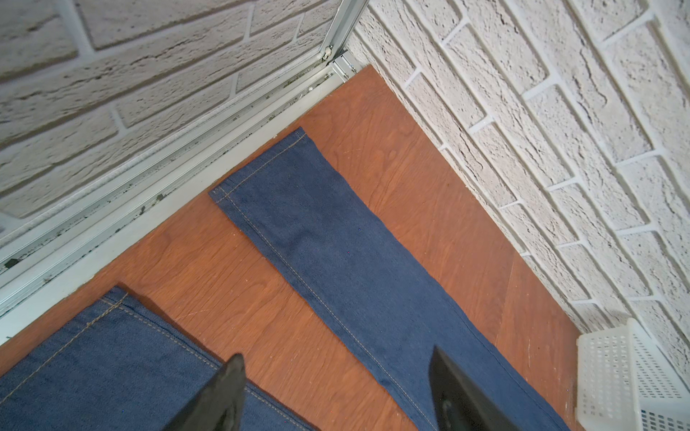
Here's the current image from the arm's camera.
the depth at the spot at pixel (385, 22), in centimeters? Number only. 42.9
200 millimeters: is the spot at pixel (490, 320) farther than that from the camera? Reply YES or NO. YES.
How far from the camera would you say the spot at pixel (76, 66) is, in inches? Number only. 6.5
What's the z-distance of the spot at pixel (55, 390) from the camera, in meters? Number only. 0.188
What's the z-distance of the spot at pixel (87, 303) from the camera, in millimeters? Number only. 210
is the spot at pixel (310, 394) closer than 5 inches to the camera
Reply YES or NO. NO.
